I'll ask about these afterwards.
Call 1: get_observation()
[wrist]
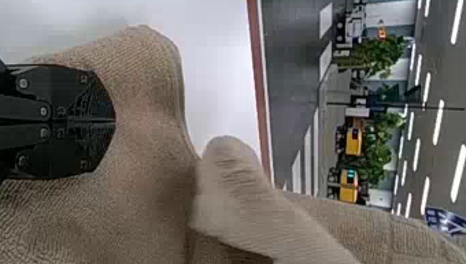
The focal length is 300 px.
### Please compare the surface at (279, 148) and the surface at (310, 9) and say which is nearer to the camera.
The surface at (279, 148) is closest.

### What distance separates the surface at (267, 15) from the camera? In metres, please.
The surface at (267, 15) sits about 3.17 m away.

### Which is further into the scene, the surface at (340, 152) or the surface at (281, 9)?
The surface at (340, 152) is farther.

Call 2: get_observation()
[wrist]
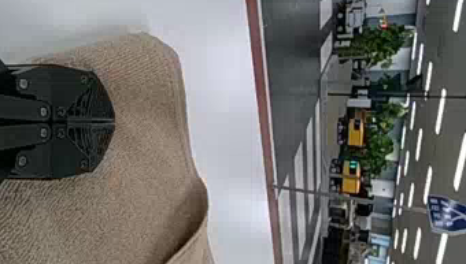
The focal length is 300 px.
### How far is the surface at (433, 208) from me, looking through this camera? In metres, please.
It's roughly 2.97 m from the lens.

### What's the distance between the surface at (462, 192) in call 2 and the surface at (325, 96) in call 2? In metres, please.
Just about 3.15 m.

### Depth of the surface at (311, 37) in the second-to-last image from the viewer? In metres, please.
I'd say 5.47 m.

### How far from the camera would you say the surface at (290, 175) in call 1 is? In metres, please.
Roughly 4.53 m from the viewpoint.

